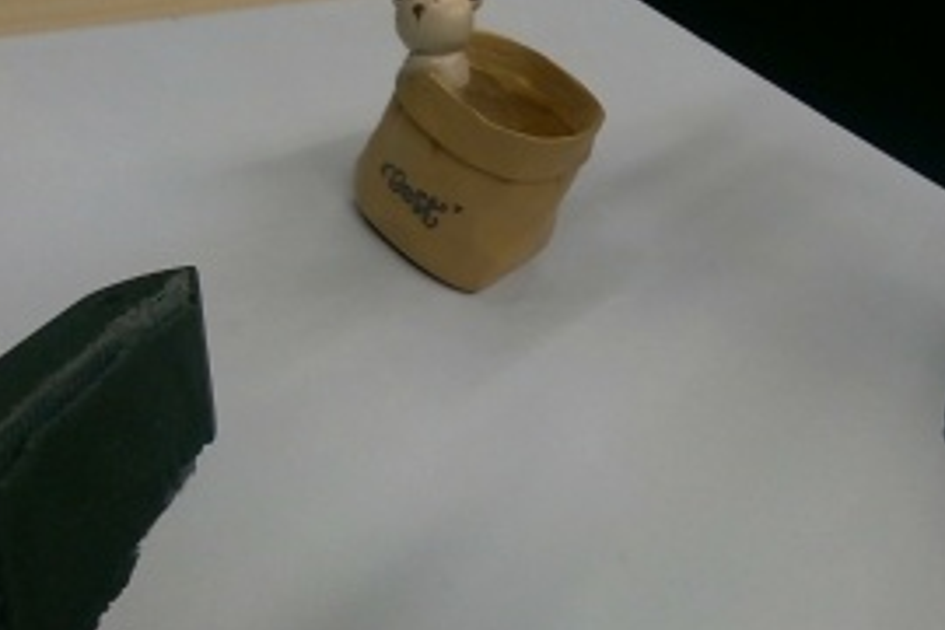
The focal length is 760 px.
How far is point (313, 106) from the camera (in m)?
0.367
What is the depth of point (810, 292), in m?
0.395
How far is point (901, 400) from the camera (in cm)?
35.2
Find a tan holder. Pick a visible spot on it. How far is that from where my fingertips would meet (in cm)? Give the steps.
Where the fingertips would meet: pixel (576, 295), depth ≈ 11.4 cm
Tan holder: pixel (477, 148), depth ≈ 26.4 cm
Forward = object depth - fingertip depth = 26.4 - 11.4 = 15.0 cm
Right of the fingertips ≈ -2.1 cm
Down from the fingertips ≈ -4.1 cm
Straight-line distance = sqrt(forward^2 + right^2 + down^2) = sqrt(15.0^2 + (-2.1)^2 + (-4.1)^2) = 15.7 cm
